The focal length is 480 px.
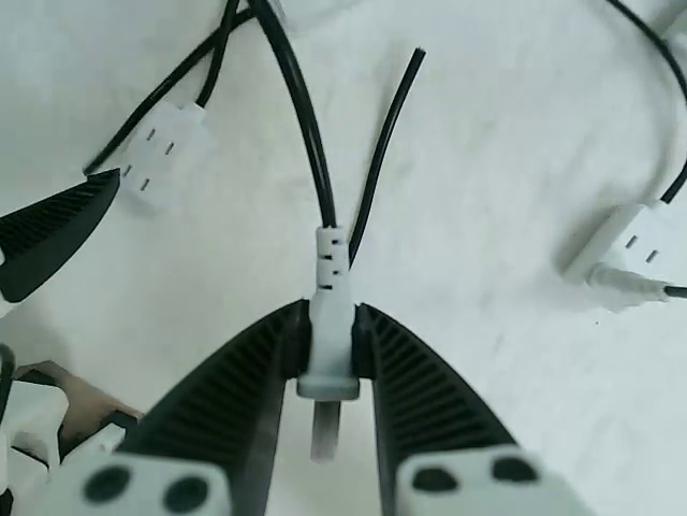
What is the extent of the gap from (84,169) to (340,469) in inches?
8.33

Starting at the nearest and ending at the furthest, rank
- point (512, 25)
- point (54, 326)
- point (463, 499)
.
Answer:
point (463, 499) → point (512, 25) → point (54, 326)

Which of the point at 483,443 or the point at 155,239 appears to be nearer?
the point at 483,443

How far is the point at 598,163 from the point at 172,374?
0.817 ft

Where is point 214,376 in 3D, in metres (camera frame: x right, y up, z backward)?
(-0.029, -0.025, -0.101)

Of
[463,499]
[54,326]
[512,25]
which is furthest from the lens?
[54,326]

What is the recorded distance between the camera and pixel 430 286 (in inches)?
9.96

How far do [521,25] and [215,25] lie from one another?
0.15 m

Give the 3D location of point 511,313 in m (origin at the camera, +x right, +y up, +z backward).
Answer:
(0.082, -0.029, -0.252)

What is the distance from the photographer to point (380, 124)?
0.24 metres

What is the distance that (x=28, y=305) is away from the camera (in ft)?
0.88

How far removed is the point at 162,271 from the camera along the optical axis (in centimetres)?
26.1

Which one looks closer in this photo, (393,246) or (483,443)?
(483,443)

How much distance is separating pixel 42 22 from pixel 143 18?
54 millimetres

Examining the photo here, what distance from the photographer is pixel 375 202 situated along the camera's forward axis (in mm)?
249

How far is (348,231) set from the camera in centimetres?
25.1

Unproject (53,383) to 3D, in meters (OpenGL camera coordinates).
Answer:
(-0.167, -0.069, -0.270)

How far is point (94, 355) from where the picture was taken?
0.27m

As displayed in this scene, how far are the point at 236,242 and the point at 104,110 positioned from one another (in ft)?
0.31

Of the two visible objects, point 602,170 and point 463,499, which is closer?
point 463,499

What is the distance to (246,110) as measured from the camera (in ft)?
0.81

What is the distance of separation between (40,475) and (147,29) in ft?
0.76

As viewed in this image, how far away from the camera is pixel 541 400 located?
0.26 m
